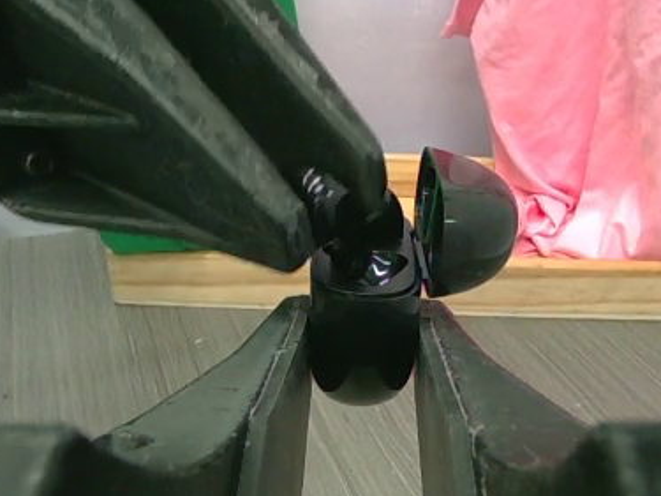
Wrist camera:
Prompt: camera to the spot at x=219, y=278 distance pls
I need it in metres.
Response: 0.582 m.

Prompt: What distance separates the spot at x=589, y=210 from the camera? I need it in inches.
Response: About 27.2 in.

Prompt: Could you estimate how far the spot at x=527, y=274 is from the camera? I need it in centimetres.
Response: It's about 57.2 cm away.

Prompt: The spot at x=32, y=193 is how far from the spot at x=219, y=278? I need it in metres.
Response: My estimate is 0.429 m.

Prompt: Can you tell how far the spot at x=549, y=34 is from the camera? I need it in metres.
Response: I'd estimate 0.657 m.

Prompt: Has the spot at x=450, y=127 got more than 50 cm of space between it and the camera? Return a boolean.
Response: True

